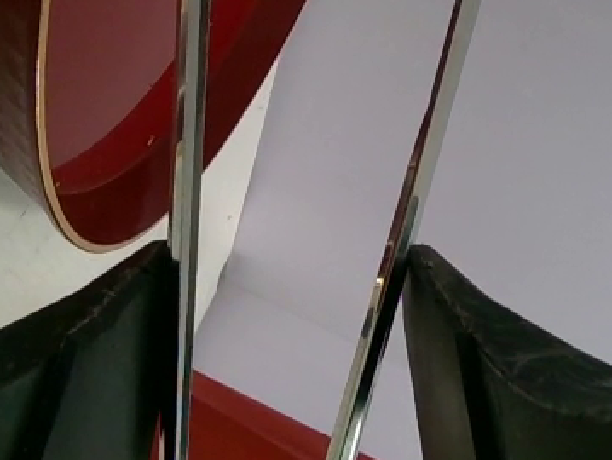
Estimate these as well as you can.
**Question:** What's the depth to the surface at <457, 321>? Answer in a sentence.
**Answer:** The distance from the camera to the surface at <457, 321> is 9.7 cm.

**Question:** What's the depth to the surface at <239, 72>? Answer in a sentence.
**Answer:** The distance from the camera to the surface at <239, 72> is 35.9 cm.

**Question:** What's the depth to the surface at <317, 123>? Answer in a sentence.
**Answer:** The distance from the camera to the surface at <317, 123> is 65.2 cm.

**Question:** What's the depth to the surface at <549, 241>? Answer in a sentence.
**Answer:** The distance from the camera to the surface at <549, 241> is 66.5 cm.

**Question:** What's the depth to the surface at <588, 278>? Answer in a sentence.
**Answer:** The distance from the camera to the surface at <588, 278> is 69.6 cm.

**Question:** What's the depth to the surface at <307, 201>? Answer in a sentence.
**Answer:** The distance from the camera to the surface at <307, 201> is 79.9 cm.

